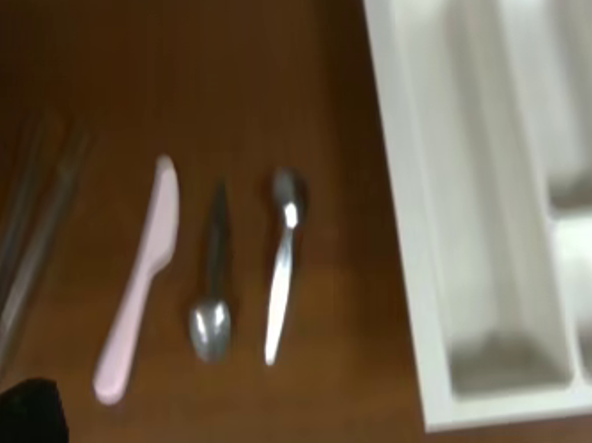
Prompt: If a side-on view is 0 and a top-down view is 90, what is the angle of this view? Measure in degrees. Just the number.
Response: 74

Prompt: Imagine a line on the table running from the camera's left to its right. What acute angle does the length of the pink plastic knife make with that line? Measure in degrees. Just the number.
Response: 77

